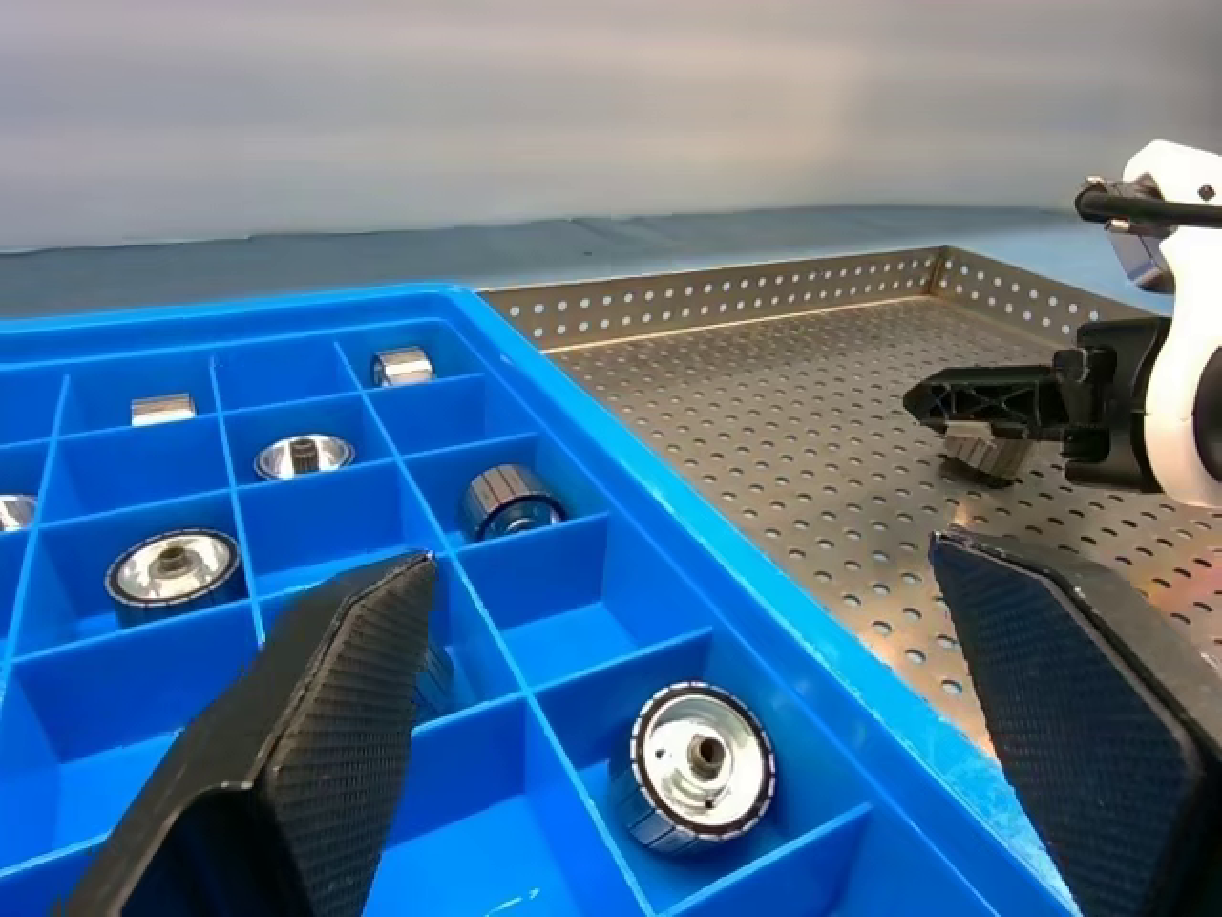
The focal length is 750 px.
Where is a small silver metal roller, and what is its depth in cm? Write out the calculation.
Location: (694, 772)
Edges: (647, 845), (741, 703)
Apparent size = sqrt((741 - 647)^2 + (845 - 703)^2) = 170 px
Real size: about 3.8 cm
Depth = focal length * real size / apparent size = 750 * 3.8 / 170 = 16.8 cm
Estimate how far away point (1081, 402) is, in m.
0.264
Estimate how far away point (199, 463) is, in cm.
26.5
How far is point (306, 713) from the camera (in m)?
0.066
